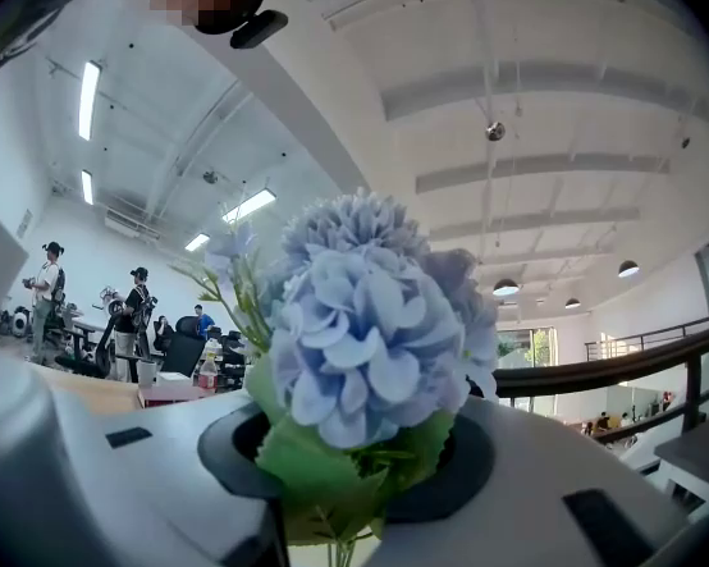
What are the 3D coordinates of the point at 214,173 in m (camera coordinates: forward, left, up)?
(1.953, 1.791, 1.421)

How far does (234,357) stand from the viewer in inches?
123.35

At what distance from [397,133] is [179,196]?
4.436m

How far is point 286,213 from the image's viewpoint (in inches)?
157.23

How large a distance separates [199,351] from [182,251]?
15.486 ft

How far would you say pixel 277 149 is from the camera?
2457 mm

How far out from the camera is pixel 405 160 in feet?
8.905

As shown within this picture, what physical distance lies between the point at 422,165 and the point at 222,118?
301.1 centimetres

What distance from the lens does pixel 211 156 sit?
237.7 centimetres

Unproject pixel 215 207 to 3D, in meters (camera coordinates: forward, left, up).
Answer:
(3.613, 3.107, 1.703)

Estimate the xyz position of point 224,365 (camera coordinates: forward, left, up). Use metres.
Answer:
(2.974, 2.356, -1.501)

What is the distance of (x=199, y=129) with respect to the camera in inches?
66.45

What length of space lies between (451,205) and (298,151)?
116.99 inches

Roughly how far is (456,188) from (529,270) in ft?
13.387

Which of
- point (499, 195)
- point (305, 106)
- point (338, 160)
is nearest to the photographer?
point (305, 106)

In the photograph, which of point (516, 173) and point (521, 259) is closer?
point (516, 173)

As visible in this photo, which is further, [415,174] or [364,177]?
[415,174]

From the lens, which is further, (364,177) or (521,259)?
(521,259)

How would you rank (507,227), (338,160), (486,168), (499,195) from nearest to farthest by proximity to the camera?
(338,160) < (486,168) < (499,195) < (507,227)

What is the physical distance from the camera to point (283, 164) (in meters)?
2.745

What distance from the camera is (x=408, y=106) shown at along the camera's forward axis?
1745 mm

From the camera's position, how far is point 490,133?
51.72 inches

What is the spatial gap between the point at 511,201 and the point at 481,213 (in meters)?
0.648
